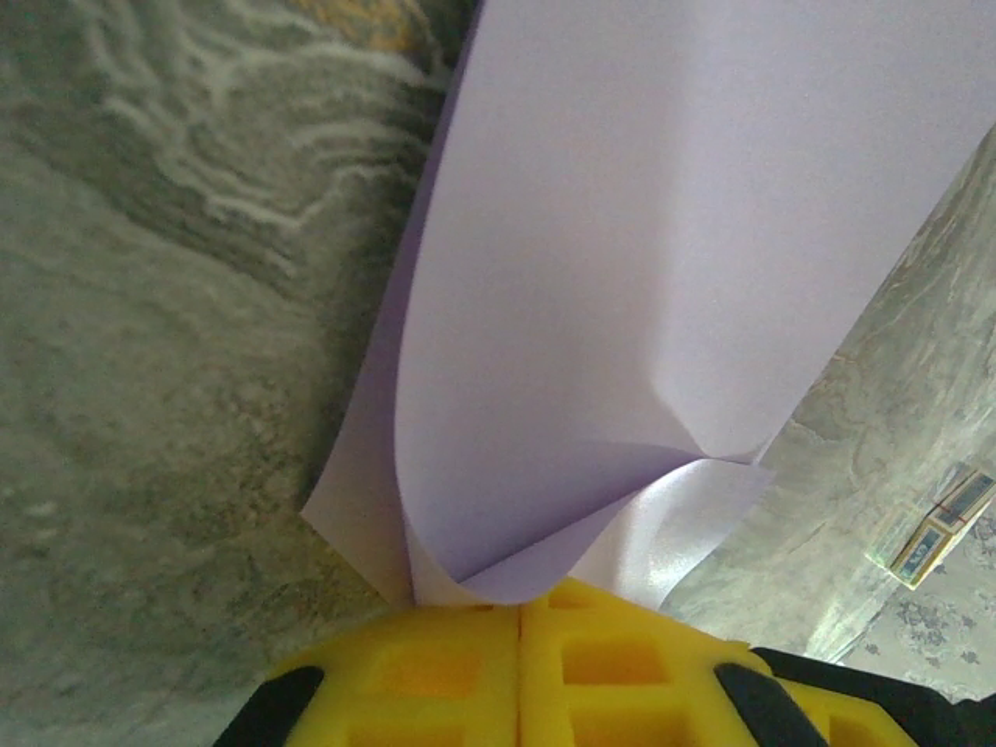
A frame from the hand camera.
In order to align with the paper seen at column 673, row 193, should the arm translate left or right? I'd say right.
